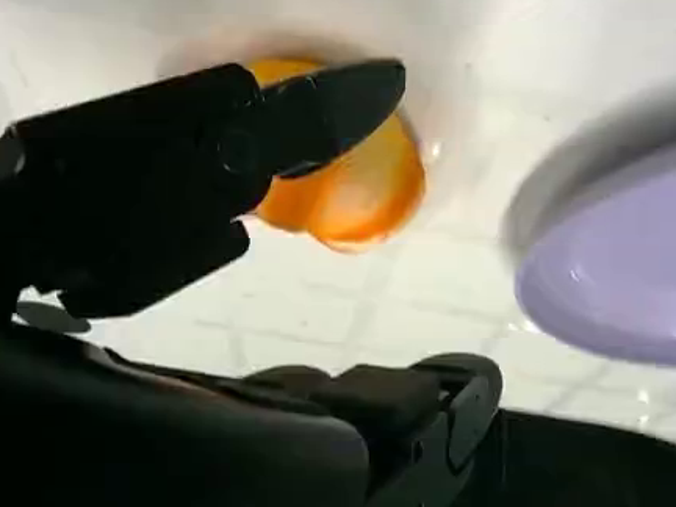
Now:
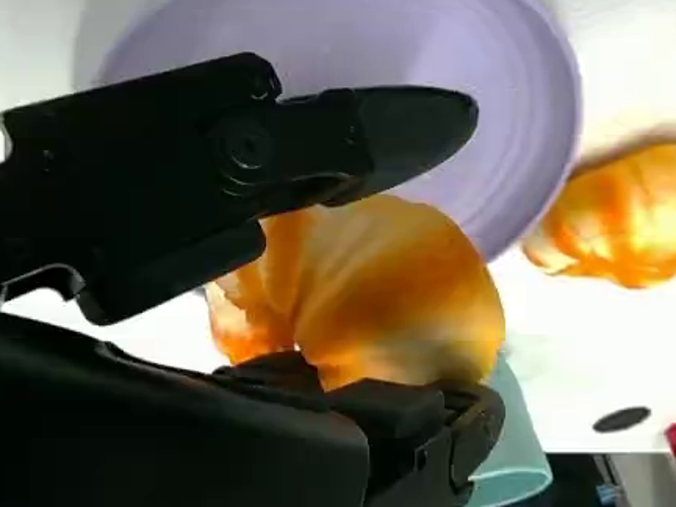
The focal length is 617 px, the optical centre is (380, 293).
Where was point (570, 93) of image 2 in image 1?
out of view
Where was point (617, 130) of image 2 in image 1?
out of view
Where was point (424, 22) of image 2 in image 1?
out of view
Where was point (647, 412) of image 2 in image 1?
out of view
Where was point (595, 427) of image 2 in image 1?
out of view
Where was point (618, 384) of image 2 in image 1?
out of view
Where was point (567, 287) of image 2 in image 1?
out of view
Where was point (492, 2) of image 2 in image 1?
out of view
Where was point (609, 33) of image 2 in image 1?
out of view
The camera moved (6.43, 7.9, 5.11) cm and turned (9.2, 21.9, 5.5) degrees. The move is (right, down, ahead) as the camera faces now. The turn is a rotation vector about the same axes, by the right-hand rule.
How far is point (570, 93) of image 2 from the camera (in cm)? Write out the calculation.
In image 1: out of view, so can't triangulate
Estimated depth ≈ 24.2 cm
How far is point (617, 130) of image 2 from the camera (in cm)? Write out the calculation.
In image 1: out of view, so can't triangulate
Estimated depth ≈ 28.9 cm
